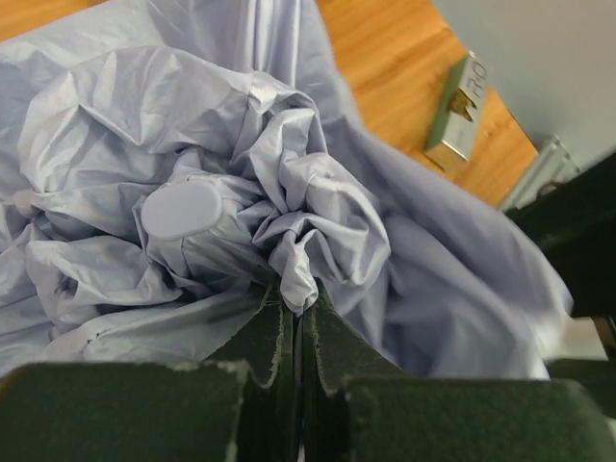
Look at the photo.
[request] The spot at pixel (252, 248) — depth?
[reply] 0.119 metres
[request] Quick one: depth of the spot at pixel (326, 182)?
[reply] 0.118 metres
[request] Give me the depth of the spot at pixel (573, 38).
[reply] 0.612 metres
[request] Camera distance of the spot at pixel (510, 38)?
[reply] 0.668 metres
[request] Compute the norm of the vector from the spot at pixel (252, 248) to the spot at pixel (326, 182).
[reply] 0.028 metres
[request] Nearer to camera: the spot at pixel (352, 259), or the spot at pixel (392, 141)?
[reply] the spot at pixel (352, 259)
[request] Camera-to-spot at pixel (333, 190) range?
[reply] 0.118 metres
